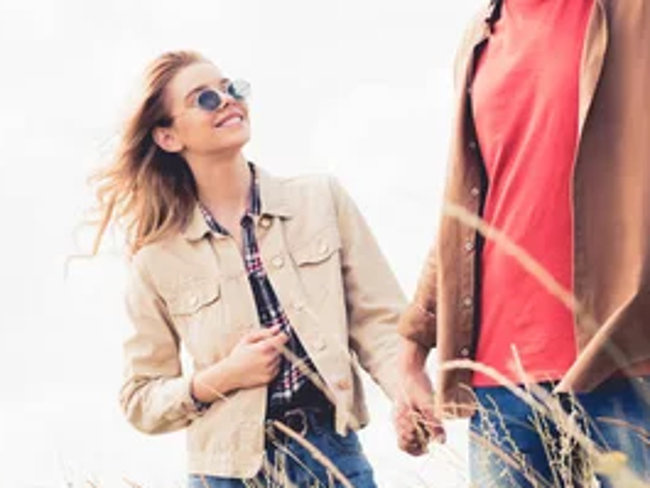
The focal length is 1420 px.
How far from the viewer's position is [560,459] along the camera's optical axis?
3.22 metres

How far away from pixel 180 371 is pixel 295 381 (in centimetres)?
57

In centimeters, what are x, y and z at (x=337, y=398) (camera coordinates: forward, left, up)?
(390, -3, -42)

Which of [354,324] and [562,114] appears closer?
[562,114]

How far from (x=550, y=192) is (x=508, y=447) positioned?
1.94 feet

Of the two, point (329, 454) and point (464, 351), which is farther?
point (329, 454)

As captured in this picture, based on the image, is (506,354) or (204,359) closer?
(506,354)

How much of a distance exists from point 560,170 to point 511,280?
0.93ft

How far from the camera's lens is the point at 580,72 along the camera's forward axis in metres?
3.23

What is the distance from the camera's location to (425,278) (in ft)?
12.1

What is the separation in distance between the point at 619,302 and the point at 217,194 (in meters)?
1.73

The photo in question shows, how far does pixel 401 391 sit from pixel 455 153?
676 mm

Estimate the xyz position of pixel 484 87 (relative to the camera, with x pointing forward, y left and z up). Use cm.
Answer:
(347, -38, 38)

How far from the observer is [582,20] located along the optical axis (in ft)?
10.8

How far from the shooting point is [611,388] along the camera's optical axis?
317 cm

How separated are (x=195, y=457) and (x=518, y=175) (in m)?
1.48

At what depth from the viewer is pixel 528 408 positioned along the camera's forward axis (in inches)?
129

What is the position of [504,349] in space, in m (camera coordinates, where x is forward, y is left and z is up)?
(3.36, -0.42, -0.25)

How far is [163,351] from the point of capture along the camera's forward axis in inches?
179

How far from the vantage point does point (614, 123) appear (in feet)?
10.5

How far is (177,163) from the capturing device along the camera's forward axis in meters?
4.70
